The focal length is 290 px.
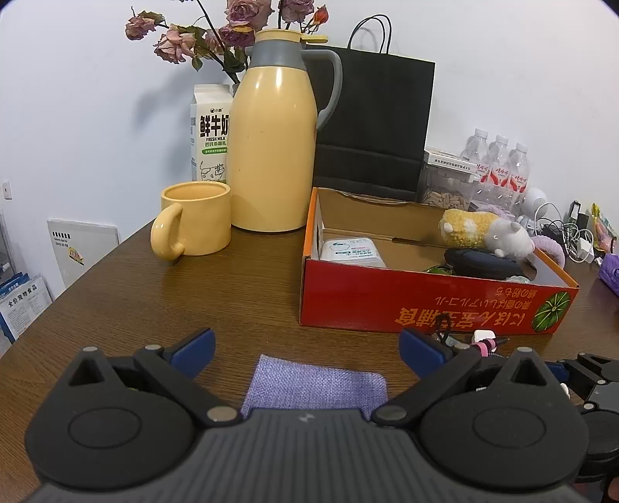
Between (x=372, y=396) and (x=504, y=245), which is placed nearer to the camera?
(x=372, y=396)

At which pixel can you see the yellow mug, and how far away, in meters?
[194,221], 0.333 meters

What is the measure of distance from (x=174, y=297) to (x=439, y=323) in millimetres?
266

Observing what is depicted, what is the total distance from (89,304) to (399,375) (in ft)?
1.043

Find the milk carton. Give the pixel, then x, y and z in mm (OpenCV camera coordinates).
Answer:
(210, 132), at (-174, -226, 461)

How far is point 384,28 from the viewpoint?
0.474 metres

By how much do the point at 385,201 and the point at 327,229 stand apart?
0.102 metres

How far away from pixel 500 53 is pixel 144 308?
2.819 ft

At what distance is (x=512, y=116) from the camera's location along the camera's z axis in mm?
517

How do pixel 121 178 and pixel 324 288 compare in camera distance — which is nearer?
pixel 324 288

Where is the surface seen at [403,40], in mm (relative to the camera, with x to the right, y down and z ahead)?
(215, -488, 483)

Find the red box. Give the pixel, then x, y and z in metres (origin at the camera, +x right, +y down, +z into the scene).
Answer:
(426, 306), at (0.106, 0.043, 0.240)

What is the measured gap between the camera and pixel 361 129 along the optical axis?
50.1 centimetres

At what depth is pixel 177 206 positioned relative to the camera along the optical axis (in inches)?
12.36

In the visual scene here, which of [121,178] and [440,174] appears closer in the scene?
[440,174]

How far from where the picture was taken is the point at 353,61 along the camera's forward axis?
448 millimetres

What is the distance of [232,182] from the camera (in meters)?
0.415

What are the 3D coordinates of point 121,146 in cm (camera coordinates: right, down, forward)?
(-53.1, -32.0, 65.5)

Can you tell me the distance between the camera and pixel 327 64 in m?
0.457

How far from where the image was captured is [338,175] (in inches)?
21.33
